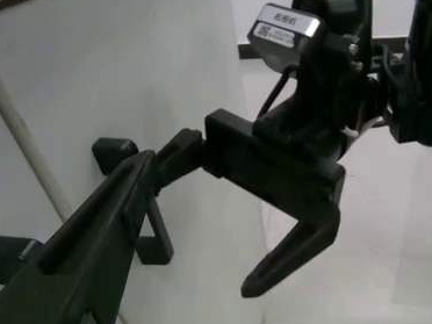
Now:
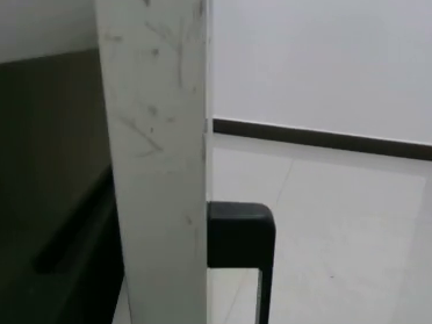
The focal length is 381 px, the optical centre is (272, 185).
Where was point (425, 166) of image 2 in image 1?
hidden
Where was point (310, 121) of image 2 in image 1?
hidden
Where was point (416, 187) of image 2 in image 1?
hidden
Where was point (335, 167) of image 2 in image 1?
hidden
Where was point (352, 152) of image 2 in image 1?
hidden
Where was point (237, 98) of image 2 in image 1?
[235, 20]
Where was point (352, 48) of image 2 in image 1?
out of view
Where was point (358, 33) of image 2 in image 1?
out of view
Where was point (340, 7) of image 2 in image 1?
out of view
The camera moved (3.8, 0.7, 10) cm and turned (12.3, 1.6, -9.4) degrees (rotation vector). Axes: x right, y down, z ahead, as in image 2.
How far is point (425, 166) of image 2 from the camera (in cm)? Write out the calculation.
Match in image 1: hidden, so can't triangulate
Depth by eye ≈ 173.1 cm
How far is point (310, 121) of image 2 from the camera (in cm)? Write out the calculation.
Match in image 1: hidden, so can't triangulate
Depth by eye ≈ 173.8 cm
